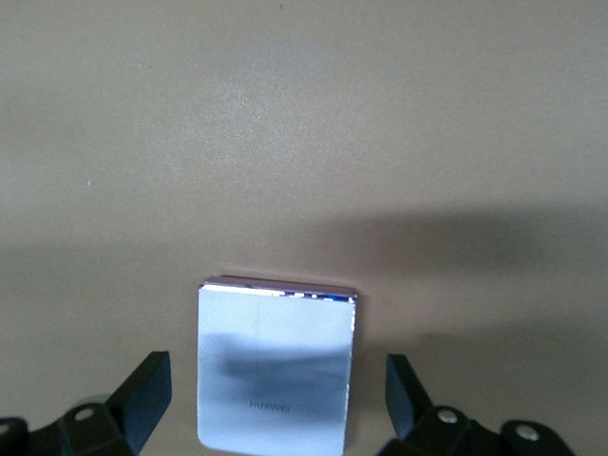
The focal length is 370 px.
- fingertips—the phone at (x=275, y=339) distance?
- My estimate: 1.1 centimeters.
